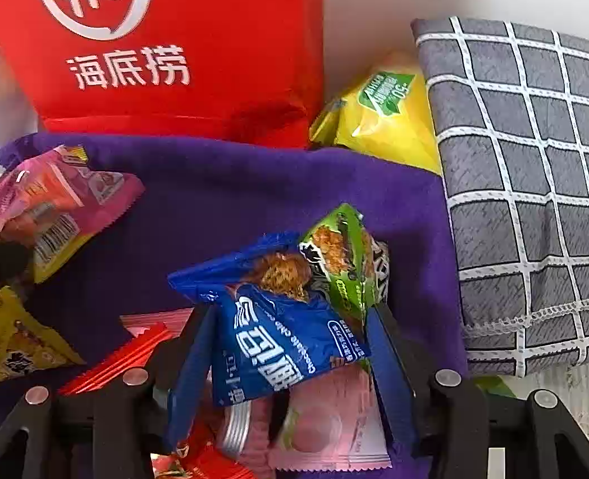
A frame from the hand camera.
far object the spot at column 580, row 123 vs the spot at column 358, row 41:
the spot at column 358, row 41
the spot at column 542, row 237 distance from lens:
15.6 cm
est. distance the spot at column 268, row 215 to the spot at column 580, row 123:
23.4 cm
